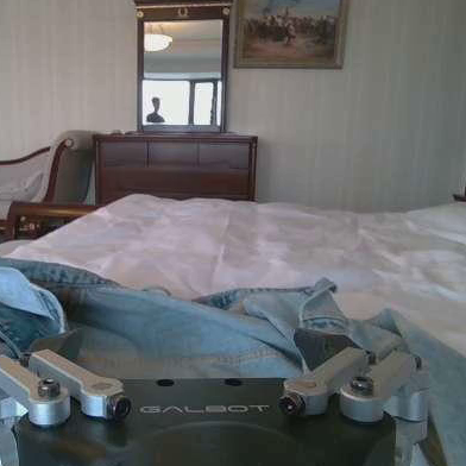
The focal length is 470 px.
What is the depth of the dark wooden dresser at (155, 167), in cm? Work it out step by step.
Actual span ≈ 112.8 cm
Edges: (96, 169), (254, 165)
Span in pixels = √((254 − 96)² + (169 − 165)²) = 158 px
Depth = focal length × actual span ÷ span in pixels = 470 × 112.8 ÷ 158 = 335.5 cm
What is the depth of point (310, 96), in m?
3.54
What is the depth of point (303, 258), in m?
0.95
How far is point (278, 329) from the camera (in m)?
0.55
